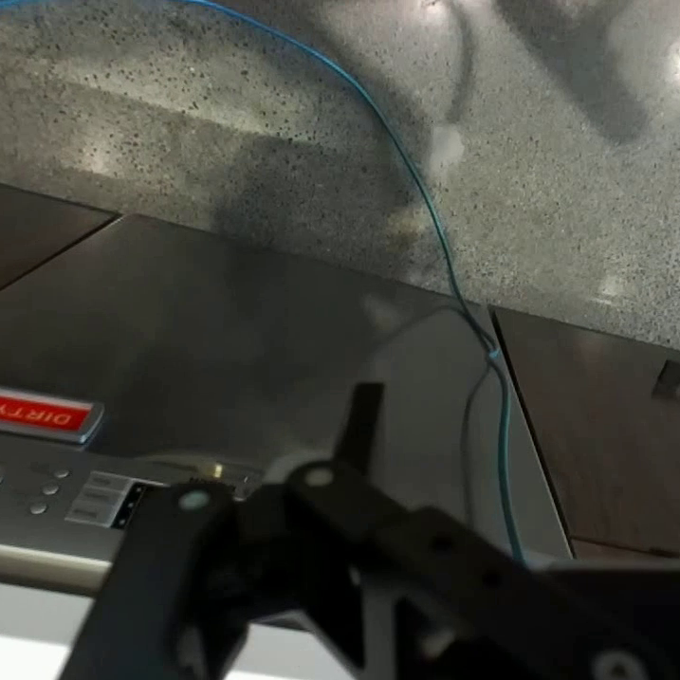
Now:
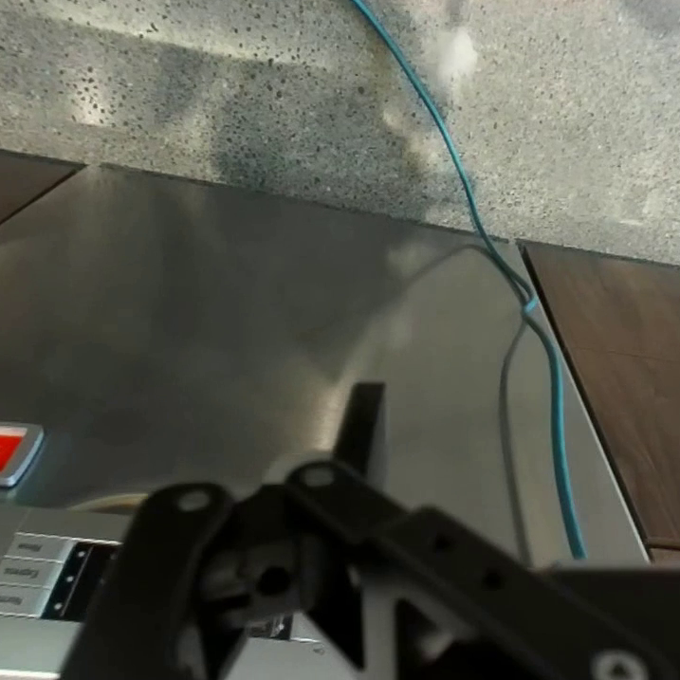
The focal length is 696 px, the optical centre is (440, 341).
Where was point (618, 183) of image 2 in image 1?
[578, 262]
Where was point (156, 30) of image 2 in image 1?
[196, 108]
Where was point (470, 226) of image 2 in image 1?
[449, 290]
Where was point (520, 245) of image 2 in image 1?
[490, 309]
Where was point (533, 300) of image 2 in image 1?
[496, 350]
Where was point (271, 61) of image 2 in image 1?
[291, 139]
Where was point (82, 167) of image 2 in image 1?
[118, 215]
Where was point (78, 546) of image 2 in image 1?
[136, 484]
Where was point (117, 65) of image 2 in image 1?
[159, 133]
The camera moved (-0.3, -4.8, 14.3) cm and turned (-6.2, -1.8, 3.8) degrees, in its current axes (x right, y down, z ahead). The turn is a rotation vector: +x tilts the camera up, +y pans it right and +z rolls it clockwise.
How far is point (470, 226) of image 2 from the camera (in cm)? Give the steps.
Same point in image 1: (449, 290)
Lens distortion: small
With the camera's turn undone = (449, 290) rotated by (6.2, 1.8, -3.8) degrees = (465, 212)
Parallax in y = 212 - 226 = -14 px
Pixels from centre = 212 - 341 = -129 px
Depth = (focal length × move down - pixels from centre × move ahead) / parallax = (696 × (-4.8) - (-129) × 14.3) / (-14) = (-3340.8 - (-1844.7)) / (-14) = -1496.1 / (-14) = 106.9 cm
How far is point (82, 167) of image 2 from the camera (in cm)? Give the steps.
Same point in image 1: (118, 215)
Lens distortion: small
With the camera's turn undone = (118, 215) rotated by (6.2, 1.8, -3.8) degrees = (127, 159)
Parallax in x = 127 - 82 = 45 px
Pixels from centre = 127 - 440 = -313 px
Depth = (focal length × move right - pixels from centre × move ahead) / parallax = (696 × (-0.3) - (-313) × 14.3) / 45 = (-208.8 - (-4475.9)) / 45 = 4267.1 / 45 = 94.8 cm
